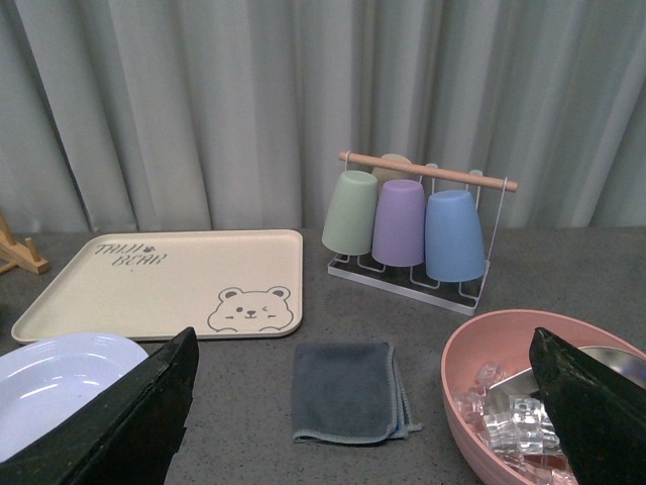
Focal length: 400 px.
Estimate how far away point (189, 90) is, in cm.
66.3
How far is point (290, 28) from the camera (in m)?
0.631
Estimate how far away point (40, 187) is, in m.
0.721
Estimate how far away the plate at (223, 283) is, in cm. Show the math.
True span ≈ 38.6 cm
Edges: (45, 289), (300, 282)
Span in the image = sqrt((300 - 45)^2 + (289 - 282)^2) = 255 px
Distance from the camera = focal length * true span / span in the image = 400 * 38.6 / 255 = 60.5 cm
